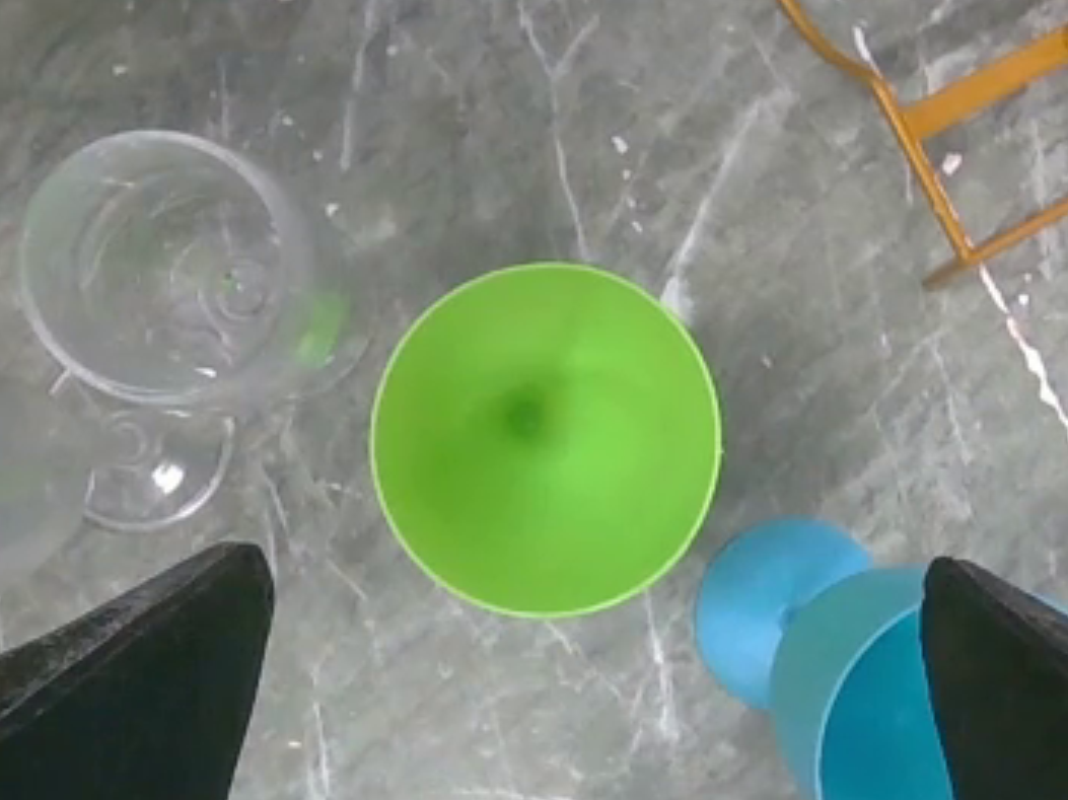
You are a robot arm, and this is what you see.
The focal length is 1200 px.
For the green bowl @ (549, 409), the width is 3 inches.
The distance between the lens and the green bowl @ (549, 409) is 16 inches.
